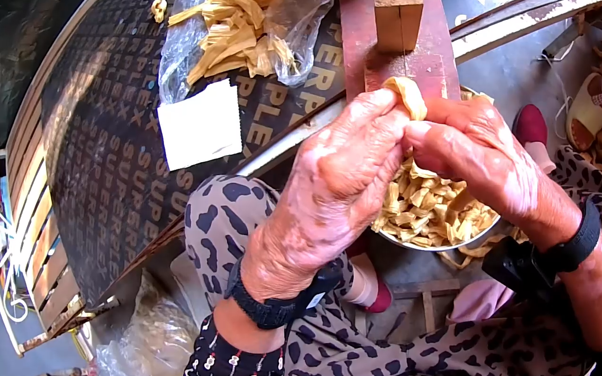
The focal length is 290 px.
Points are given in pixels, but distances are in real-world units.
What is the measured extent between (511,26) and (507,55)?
43.0 cm

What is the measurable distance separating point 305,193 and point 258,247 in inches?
2.62

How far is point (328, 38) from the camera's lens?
1.012ft

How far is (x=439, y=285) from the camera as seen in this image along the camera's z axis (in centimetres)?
59.2

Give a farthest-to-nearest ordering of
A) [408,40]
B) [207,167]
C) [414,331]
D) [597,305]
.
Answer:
[414,331] → [207,167] → [408,40] → [597,305]

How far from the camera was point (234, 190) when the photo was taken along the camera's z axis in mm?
277

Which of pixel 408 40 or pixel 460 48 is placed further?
pixel 460 48

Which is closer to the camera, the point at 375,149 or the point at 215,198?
the point at 375,149

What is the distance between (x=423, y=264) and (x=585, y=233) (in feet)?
1.819

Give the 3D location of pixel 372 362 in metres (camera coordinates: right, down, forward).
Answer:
(0.076, 0.217, 0.307)

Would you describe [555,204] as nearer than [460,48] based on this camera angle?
Yes

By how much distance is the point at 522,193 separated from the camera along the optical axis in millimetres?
132

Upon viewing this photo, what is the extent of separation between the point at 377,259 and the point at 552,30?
0.809 metres

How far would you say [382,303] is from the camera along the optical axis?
559mm

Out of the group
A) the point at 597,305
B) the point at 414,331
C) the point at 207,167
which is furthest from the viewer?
the point at 414,331

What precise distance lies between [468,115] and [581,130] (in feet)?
2.249

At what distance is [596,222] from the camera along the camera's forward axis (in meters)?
0.121

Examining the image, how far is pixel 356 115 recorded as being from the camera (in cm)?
16.5

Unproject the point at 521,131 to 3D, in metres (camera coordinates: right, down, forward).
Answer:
(0.491, -0.133, 0.515)

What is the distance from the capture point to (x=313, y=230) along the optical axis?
17.2cm

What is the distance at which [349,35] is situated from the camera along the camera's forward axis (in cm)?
28.8

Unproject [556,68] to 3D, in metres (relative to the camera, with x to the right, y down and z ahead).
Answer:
(0.628, -0.320, 0.483)

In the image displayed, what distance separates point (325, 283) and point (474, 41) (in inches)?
12.38
